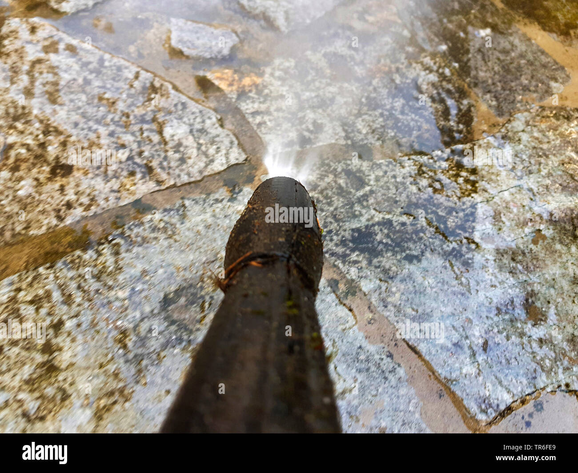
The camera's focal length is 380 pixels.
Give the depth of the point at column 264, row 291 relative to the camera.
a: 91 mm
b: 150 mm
b: 150 mm

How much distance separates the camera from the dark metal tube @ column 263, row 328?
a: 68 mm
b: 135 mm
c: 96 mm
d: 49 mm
b: 135 mm

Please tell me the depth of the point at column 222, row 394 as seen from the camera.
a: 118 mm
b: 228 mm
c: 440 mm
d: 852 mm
a: 118 mm

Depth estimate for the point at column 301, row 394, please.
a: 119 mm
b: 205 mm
a: 119 mm

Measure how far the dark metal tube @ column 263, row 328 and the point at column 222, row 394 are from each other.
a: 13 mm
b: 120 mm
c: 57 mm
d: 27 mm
d: 27 mm

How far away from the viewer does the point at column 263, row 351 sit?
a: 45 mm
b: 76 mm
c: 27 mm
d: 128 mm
d: 128 mm

